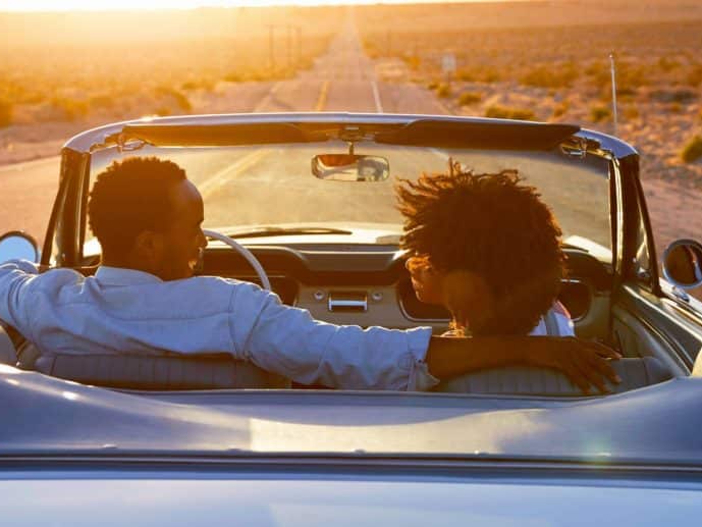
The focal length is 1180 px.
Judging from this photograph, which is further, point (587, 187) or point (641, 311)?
point (587, 187)

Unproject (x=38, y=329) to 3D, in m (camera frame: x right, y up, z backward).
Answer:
(-0.75, -0.16, -2.82)

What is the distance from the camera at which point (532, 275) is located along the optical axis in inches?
107

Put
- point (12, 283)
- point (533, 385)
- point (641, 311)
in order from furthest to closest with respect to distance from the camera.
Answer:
point (641, 311), point (12, 283), point (533, 385)

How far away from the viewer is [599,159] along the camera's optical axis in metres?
3.79

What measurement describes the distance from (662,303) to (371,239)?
5.51 feet

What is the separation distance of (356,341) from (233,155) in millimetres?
21472

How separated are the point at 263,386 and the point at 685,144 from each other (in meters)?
25.7

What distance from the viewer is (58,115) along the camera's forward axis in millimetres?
37444

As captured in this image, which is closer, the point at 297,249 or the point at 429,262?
the point at 429,262

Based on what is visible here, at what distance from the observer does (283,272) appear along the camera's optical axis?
4.72 metres

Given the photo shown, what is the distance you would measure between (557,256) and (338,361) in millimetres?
572

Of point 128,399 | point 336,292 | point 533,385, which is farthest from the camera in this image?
point 336,292

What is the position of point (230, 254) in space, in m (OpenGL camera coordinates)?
(-0.47, 0.04, -4.64)

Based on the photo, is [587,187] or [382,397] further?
[587,187]

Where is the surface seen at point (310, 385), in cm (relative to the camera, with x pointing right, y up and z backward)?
(-10, -29, -284)

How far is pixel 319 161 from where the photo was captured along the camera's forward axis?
411 centimetres

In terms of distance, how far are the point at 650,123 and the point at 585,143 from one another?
109 ft

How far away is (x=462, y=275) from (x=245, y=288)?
50 centimetres

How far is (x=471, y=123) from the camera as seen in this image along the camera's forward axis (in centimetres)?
335

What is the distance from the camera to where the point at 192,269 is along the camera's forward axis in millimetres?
2811

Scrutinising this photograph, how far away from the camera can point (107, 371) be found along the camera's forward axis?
8.49ft

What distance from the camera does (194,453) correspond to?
1.81m
